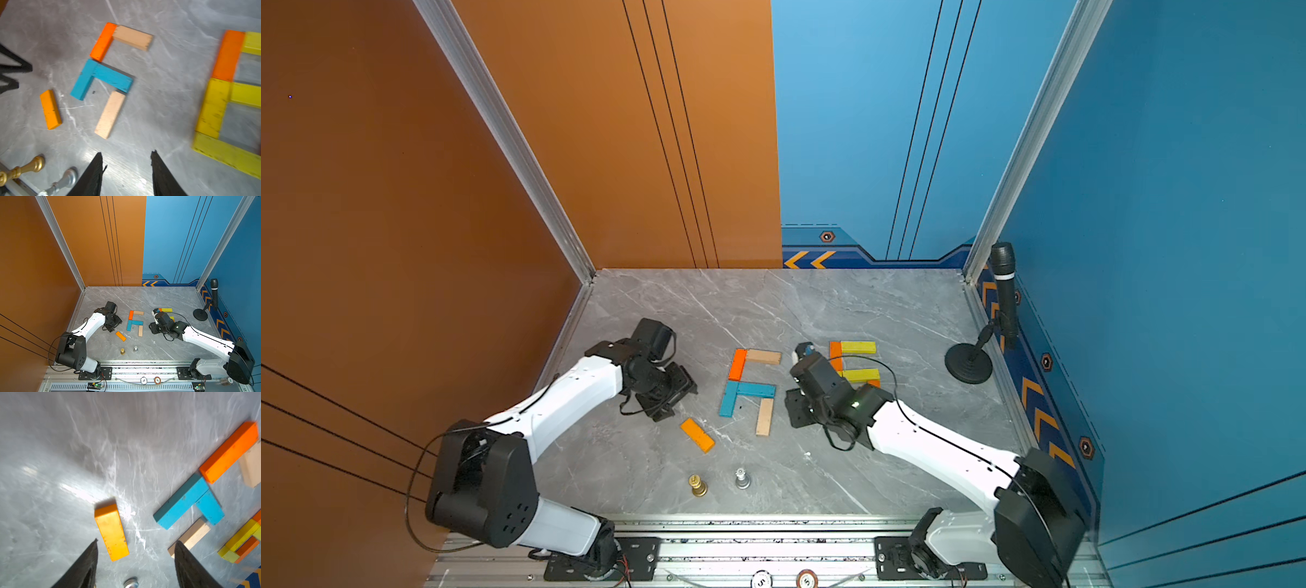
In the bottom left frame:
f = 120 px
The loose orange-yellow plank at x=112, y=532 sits 16 centimeters from the camera.
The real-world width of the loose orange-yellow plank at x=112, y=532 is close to 3 centimeters.
